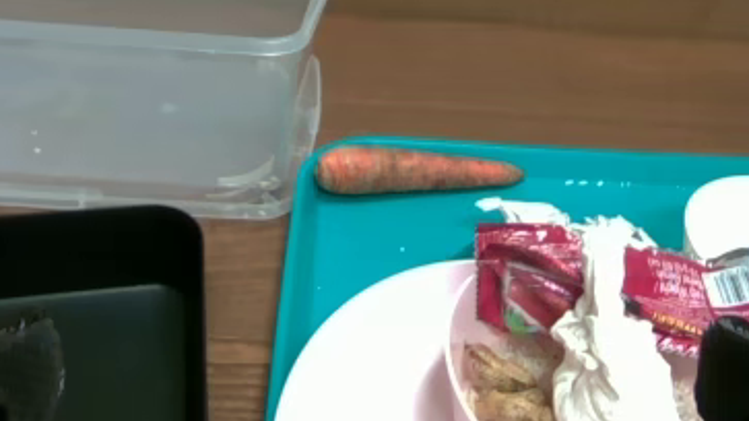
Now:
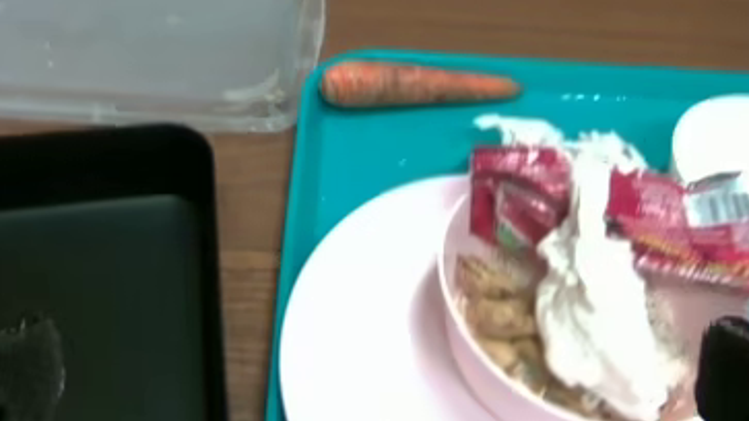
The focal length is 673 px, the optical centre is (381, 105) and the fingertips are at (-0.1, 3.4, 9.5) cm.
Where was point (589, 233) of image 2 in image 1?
[607, 311]
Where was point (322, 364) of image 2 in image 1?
out of view
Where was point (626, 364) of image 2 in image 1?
out of view
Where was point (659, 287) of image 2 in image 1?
[685, 376]
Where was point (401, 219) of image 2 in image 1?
[402, 305]
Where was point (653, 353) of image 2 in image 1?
out of view
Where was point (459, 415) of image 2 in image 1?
out of view
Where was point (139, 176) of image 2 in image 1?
[123, 262]
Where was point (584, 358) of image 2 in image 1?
out of view
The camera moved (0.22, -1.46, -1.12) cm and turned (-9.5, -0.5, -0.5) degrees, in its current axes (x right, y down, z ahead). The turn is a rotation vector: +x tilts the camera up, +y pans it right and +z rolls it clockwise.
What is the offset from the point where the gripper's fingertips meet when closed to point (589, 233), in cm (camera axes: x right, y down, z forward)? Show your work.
Same point in image 1: (607, 311)
Lens distortion: small
Without the rotation = (607, 311) rotated by (9.5, 0.5, 0.5) degrees = (604, 196)
Parallax in y = 196 - 233 = -37 px
Pixels from centre = 196 - 105 = 91 px
Depth = (focal length * move down - pixels from centre * move ahead) / parallax = (673 * (-1.46) - 91 * (-1.12)) / (-37) = (-982.58 - (-101.92)) / (-37) = -880.66 / (-37) = 23.8 cm
Right of the camera = (x - centre x) * depth / focal length = (589 - 381) * 23.8 / 673 = 7.4 cm
Down from the camera = (y - centre y) * depth / focal length = (233 - 105) * 23.8 / 673 = 4.5 cm
Offset = (right, down, depth) - fingertips = (7.4, 4.5, 23.8) - (-0.1, 3.4, 9.5) = (7.5, 1.1, 14.3) cm
Would the fingertips close on that exact spot? no
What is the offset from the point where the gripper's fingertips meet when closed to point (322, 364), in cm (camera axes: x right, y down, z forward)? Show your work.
Same point in image 1: out of view, so can't triangulate
Estimated depth: about 25.8 cm
Right of the camera = (x - centre x) * depth / focal length = (322 - 381) * 25.8 / 673 = -2.3 cm
Down from the camera = (y - centre y) * depth / focal length = (364 - 105) * 25.8 / 673 = 9.9 cm
Offset = (right, down, depth) - fingertips = (-2.3, 9.9, 25.8) - (-0.1, 3.4, 9.5) = (-2.2, 6.5, 16.3) cm
Would the fingertips close on that exact spot? no
